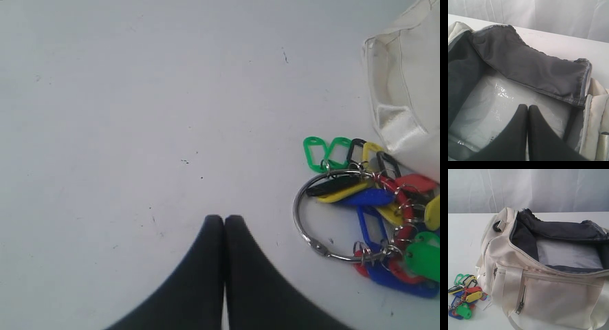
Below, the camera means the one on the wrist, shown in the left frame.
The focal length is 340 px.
Looking through the camera, point (160, 160) is about 33.2 centimeters away.
The depth offset of point (245, 11) relative to point (324, 182) is 29.3 centimeters.
From the lens, the key tags near (371, 219) are about 26.9 centimeters away.
